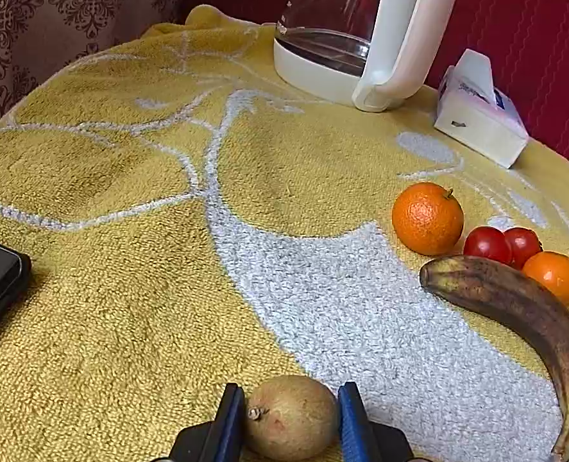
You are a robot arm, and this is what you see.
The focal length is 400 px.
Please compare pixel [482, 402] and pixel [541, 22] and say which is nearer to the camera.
pixel [482, 402]

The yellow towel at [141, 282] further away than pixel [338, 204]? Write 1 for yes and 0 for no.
0

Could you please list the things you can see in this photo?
I can see a kiwi-like brown fruit in a gripper, two orange fruits, two small red fruits, a dark banana, a glass jug with a white base and handle, a white box, part of a black device, and a yellow and white cloth.

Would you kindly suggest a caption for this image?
A gripper holds a round brown fruit over a yellow and white cloth, with more fruit nearby.

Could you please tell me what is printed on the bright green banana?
The banana isn't bright green; its peel is mostly dark brown, and I can't see any printing on it.

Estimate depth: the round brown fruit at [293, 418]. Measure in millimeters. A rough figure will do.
about 101 mm

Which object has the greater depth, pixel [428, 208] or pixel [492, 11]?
pixel [492, 11]

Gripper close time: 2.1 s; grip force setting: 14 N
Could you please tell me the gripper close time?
The gripper close time is 2.1 s.

